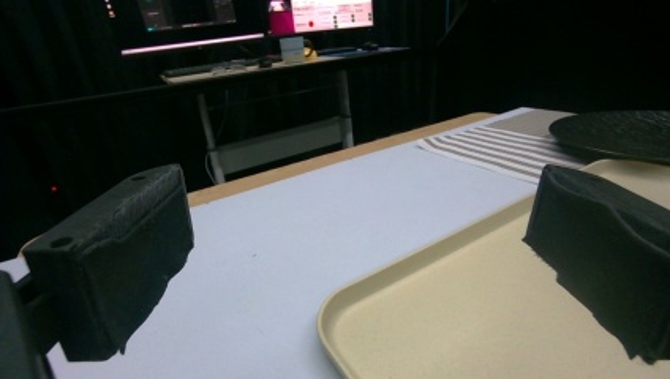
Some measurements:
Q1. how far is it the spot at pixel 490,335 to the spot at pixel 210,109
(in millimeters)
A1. 1646

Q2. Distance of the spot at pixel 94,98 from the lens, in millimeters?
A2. 954

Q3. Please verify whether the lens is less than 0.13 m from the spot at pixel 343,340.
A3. No.

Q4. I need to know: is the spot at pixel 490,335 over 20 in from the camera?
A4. No.

